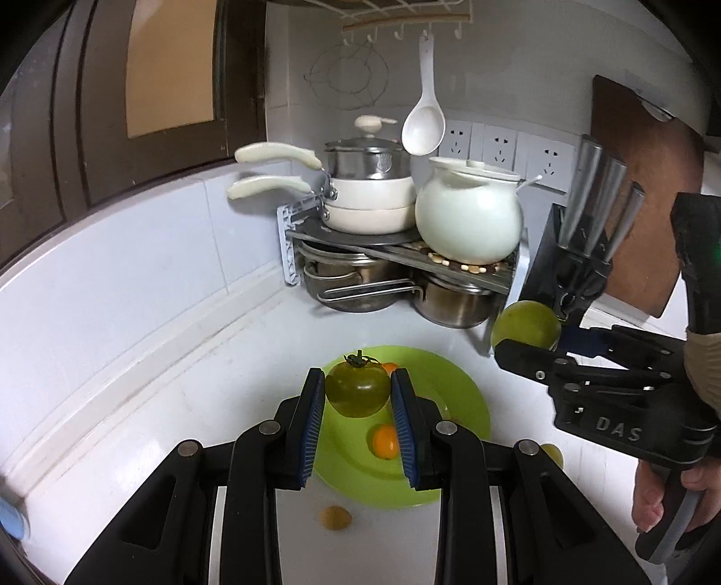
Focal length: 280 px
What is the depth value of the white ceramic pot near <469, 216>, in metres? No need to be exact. 0.30 metres
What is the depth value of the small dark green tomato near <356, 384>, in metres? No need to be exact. 0.11 metres
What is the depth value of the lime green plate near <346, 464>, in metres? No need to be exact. 0.25 metres
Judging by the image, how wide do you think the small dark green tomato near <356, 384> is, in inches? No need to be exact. 1 inch
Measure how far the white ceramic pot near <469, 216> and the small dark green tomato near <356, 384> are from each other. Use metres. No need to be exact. 0.27 metres
